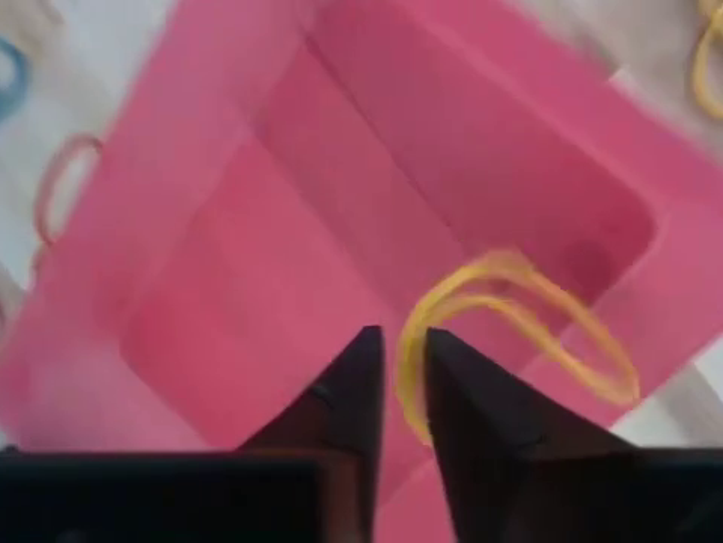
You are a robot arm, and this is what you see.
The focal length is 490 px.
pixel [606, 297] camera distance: 19.6 centimetres.
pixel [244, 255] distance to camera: 24.1 centimetres.
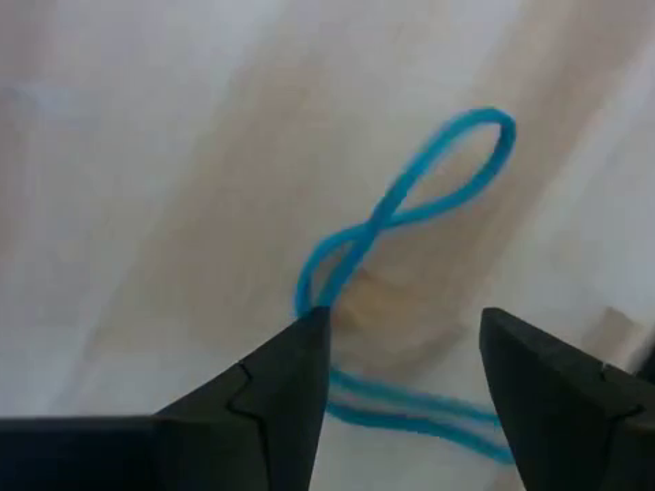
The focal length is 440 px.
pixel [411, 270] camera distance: 10.8 centimetres.
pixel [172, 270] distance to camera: 10.0 centimetres.
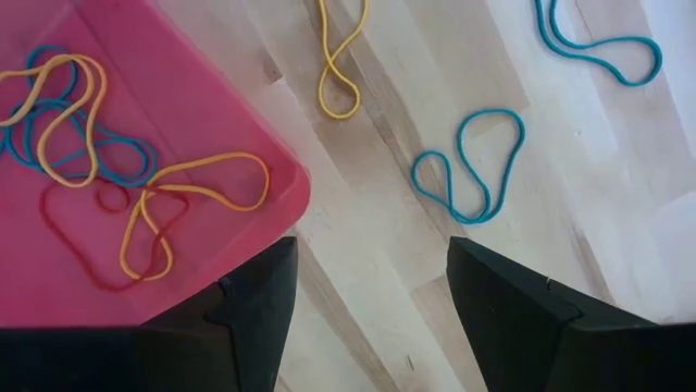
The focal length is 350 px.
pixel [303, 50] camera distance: 22.0 centimetres.
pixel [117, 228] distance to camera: 23.7 centimetres.
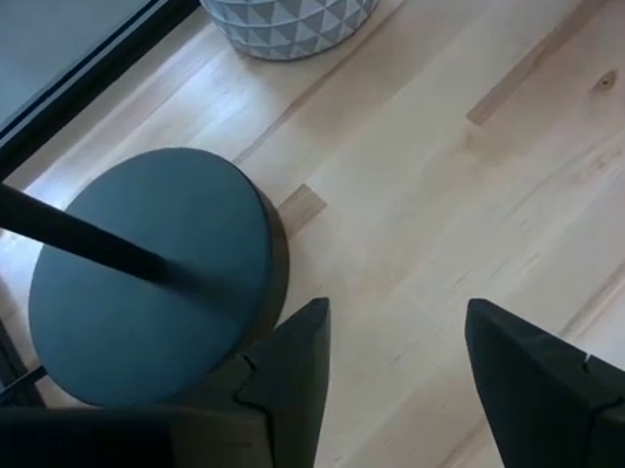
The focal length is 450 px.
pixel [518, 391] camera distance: 7.5 centimetres.
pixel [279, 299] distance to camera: 24.8 centimetres.
